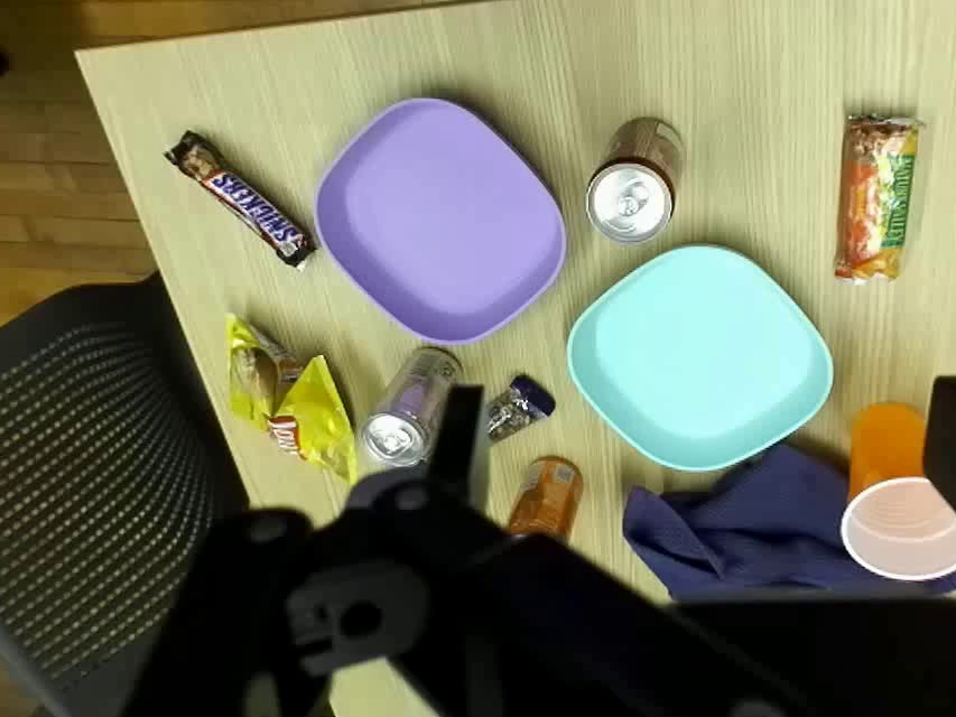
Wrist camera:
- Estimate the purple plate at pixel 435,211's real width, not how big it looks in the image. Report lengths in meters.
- 0.186 metres.
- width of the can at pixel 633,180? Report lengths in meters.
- 0.050 metres.
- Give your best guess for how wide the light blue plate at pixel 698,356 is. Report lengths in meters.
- 0.183 metres.
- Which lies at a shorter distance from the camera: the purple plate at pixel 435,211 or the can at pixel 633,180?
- The can.
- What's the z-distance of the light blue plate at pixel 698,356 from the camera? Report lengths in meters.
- 0.675 metres.
